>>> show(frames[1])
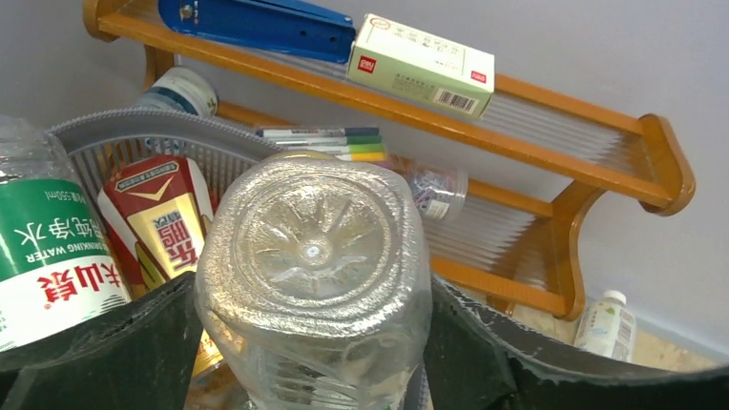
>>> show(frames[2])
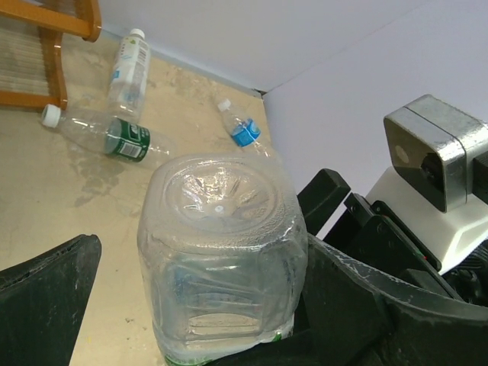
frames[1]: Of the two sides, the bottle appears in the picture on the right.
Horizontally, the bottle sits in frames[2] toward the left.
